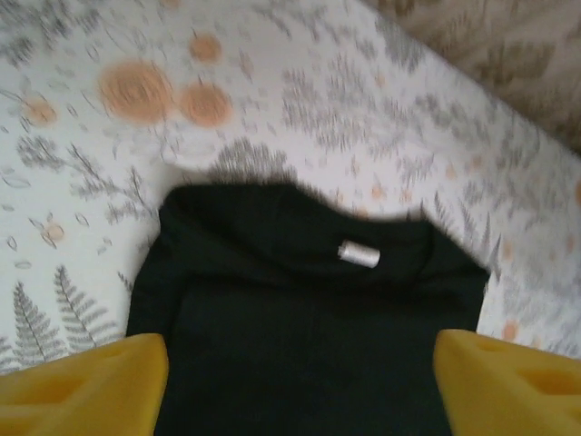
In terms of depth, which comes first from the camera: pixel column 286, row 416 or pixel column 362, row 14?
Pixel column 286, row 416.
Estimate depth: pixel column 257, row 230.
0.225 m.
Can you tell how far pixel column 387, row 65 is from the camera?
0.301 m.
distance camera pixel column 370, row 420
0.256 m.
